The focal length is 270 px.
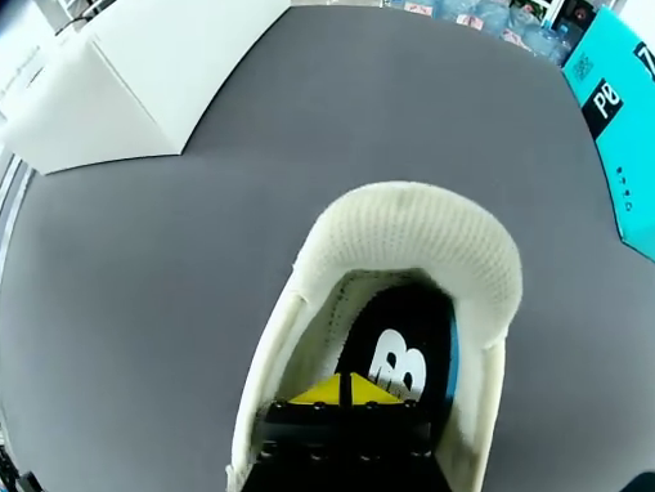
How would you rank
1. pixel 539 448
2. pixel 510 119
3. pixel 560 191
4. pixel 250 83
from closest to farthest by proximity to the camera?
pixel 539 448, pixel 560 191, pixel 510 119, pixel 250 83

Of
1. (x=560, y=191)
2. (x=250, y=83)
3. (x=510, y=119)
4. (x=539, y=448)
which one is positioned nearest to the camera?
(x=539, y=448)

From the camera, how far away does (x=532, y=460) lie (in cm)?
10.4

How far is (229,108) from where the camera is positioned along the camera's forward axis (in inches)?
8.30

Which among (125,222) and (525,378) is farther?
(125,222)

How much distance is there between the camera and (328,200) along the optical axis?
173mm

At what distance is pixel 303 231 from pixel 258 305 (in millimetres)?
53

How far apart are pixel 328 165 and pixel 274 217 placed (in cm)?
5.1

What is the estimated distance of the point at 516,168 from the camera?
6.77 inches

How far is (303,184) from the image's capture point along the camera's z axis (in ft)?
0.584

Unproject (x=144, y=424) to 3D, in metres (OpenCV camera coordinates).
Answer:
(-0.142, 0.127, 0.135)

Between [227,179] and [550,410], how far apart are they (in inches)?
11.45

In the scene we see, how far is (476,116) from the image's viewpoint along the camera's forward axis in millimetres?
189

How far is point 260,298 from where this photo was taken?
15.7 centimetres

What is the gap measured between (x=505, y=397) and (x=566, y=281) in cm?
10.0

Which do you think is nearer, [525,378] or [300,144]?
[525,378]

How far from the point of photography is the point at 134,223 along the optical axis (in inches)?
7.29

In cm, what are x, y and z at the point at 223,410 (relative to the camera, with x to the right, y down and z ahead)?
(-6.8, 10.0, 13.7)

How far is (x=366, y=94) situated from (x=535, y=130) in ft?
0.540

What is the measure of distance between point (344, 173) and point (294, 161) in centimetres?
3.7

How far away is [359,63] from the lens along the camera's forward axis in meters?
0.217

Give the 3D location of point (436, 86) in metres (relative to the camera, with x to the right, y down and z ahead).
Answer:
(0.095, -0.149, 0.202)

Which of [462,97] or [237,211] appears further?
[462,97]
